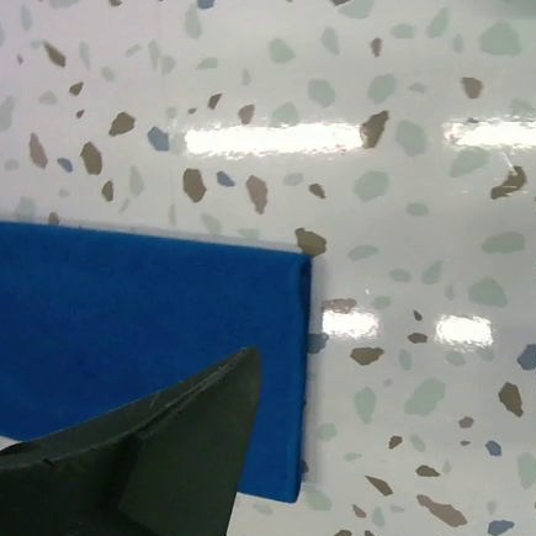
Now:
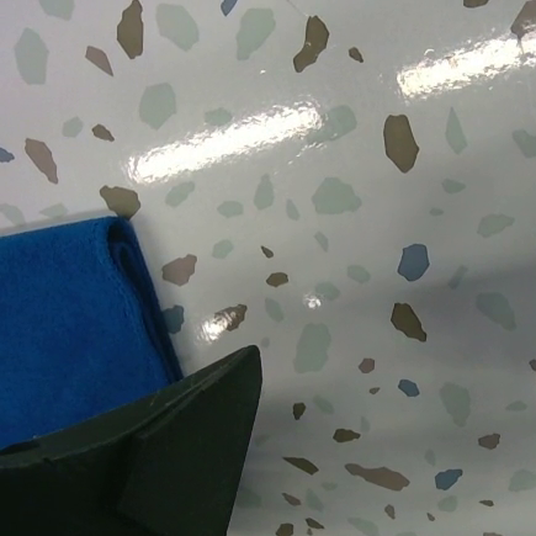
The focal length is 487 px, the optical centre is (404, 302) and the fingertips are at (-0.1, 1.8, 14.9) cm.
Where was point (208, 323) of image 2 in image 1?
[345, 354]
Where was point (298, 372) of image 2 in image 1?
[406, 412]
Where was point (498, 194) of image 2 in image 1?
out of view
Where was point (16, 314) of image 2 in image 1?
[191, 305]
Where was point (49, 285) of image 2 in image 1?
[233, 292]
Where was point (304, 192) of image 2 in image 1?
[465, 282]
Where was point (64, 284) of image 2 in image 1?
[247, 295]
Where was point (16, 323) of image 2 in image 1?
[187, 311]
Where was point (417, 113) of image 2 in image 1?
out of view
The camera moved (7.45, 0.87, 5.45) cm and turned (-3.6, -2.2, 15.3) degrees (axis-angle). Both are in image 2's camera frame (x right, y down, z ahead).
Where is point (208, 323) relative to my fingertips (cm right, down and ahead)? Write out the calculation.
In image 1: (345, 354)
Lens distortion: small
Corrected for the turn = (345, 354) rotated by (3.6, 2.2, -15.3) degrees = (376, 335)
Parallax in x = 376 - 208 = 168 px
Pixels from centre = 376 - 404 = -28 px
Depth = (focal length * move right - pixels from centre * move ahead) / parallax = (487 * 7.45 - (-28) * 5.45) / 168 = (3628.15 - (-152.6)) / 168 = 3780.75 / 168 = 22.5 cm
Right of the camera = (x - centre x) * depth / focal length = (208 - 404) * 22.5 / 487 = -9.1 cm
Down from the camera = (y - centre y) * depth / focal length = (323 - 302) * 22.5 / 487 = 1.0 cm
From the fingertips = (right, down, depth) - fingertips = (-9.1, 1.0, 22.5) - (-0.1, 1.8, 14.9) = (-9.0, -0.8, 7.6) cm
Is that point where the fingertips would close? no
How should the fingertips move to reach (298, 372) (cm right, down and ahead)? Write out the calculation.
In image 1: (406, 412)
Lens distortion: small
Corrected for the turn = (406, 412) rotated by (3.6, 2.2, -15.3) degrees = (449, 374)
Parallax in x = 449 - 298 = 151 px
Pixels from centre = 449 - 404 = 45 px
Depth = (focal length * move right - pixels from centre * move ahead) / parallax = (487 * 7.45 - 45 * 5.45) / 151 = (3628.15 - 245.25) / 151 = 3382.9 / 151 = 22.4 cm
Right of the camera = (x - centre x) * depth / focal length = (298 - 404) * 22.4 / 487 = -4.9 cm
Down from the camera = (y - centre y) * depth / focal length = (372 - 302) * 22.4 / 487 = 3.2 cm
From the fingertips = (right, down, depth) - fingertips = (-4.9, 3.2, 22.4) - (-0.1, 1.8, 14.9) = (-4.8, 1.4, 7.5) cm
Is that point where the fingertips would close? no
